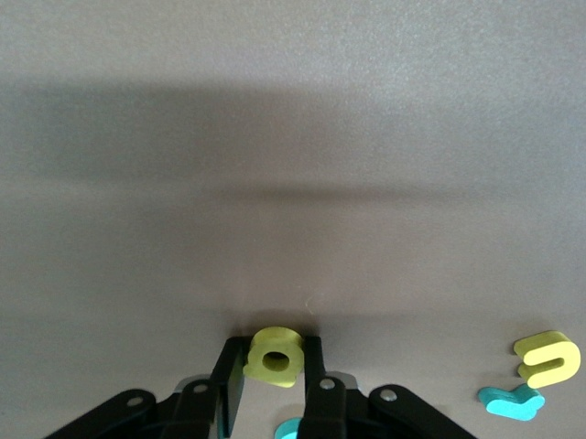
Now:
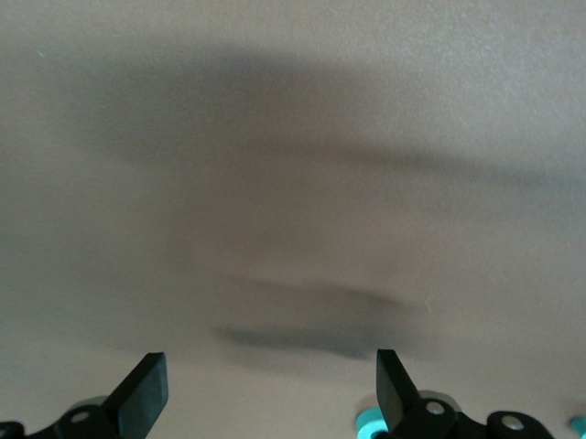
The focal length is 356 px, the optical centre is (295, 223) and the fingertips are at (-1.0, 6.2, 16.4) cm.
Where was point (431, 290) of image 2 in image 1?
[309, 292]
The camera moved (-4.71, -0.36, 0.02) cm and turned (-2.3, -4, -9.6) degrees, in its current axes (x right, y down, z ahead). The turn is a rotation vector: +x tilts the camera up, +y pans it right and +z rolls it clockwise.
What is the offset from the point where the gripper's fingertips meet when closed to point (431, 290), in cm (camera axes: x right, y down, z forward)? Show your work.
In image 1: (309, 292)
Lens distortion: small
Without the rotation = (309, 292) rotated by (2.3, 4, 9.6) degrees = (323, 281)
Parallax in x = 323 − 431 = -108 px
Pixels from centre = 323 − 295 = 28 px
Depth = (focal length × move right − pixels from centre × move ahead) / parallax = (356 × (-4.71) − 28 × 0.02) / (-108) = (-1676.76 − 0.56) / (-108) = -1677.32 / (-108) = 15.5 cm
Right of the camera = (x − centre x) × depth / focal length = (431 − 295) × 15.5 / 356 = 5.9 cm
Down from the camera = (y − centre y) × depth / focal length = (290 − 223) × 15.5 / 356 = 2.9 cm
From the fingertips = (right, down, depth) − fingertips = (5.9, 2.9, 15.5) − (-1.0, 6.2, 16.4) = (6.9, -3.3, -0.9) cm
Between the fingers? no
